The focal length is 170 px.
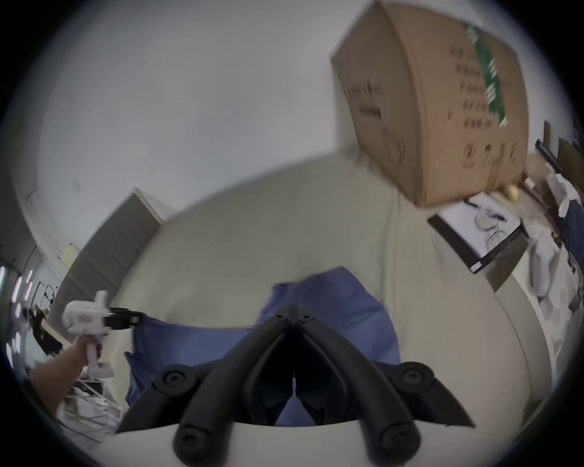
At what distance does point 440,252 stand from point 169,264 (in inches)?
33.10

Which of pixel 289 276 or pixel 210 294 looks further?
pixel 210 294

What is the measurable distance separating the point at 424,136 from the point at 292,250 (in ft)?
1.233

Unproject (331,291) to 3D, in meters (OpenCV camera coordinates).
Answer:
(0.068, 0.098, 0.280)

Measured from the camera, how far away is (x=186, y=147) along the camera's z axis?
2.670 feet

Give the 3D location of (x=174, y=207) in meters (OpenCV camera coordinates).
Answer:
(-0.880, -0.197, 1.096)

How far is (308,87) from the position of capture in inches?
24.61

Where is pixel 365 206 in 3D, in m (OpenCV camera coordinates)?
(0.190, -0.070, 0.416)

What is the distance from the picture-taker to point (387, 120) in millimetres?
353

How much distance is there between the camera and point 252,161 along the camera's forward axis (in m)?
0.892

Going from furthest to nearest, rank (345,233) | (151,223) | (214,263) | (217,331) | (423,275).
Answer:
(151,223) → (214,263) → (345,233) → (217,331) → (423,275)

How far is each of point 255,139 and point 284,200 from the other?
472 mm

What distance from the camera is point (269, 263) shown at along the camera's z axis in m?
0.390

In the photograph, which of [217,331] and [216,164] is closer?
[217,331]

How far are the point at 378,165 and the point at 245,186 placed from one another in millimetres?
642

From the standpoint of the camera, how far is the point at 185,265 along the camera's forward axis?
20.47 inches

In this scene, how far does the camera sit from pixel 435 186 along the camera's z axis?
293mm

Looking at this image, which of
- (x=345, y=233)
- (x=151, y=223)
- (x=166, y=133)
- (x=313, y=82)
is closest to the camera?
(x=345, y=233)

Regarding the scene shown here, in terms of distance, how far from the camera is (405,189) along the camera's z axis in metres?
0.391

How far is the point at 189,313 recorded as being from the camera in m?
0.356

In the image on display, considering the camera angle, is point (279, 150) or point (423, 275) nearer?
point (423, 275)

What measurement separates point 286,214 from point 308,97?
24.36 inches

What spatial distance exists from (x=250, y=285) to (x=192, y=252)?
1.154ft
